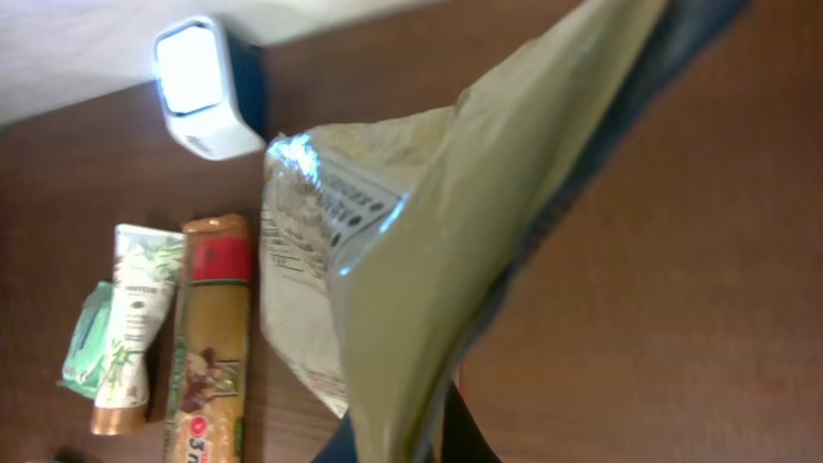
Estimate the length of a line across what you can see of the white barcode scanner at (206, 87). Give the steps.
Actual size ≈ 10.7 cm
Opposite edges: (161, 97), (262, 77)
Apparent size = sqrt((262 - 161)^2 + (97 - 77)^2) = 103 px
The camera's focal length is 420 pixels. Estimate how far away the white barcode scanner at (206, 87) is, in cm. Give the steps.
Depth = focal length * actual size / apparent size = 420 * 10.7 / 103 = 43.6 cm
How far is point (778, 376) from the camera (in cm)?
24.8
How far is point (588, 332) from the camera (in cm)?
29.5
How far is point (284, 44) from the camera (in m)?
0.491
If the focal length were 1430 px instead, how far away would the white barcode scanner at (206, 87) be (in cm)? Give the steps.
Depth = focal length * actual size / apparent size = 1430 * 10.7 / 103 = 148.6 cm
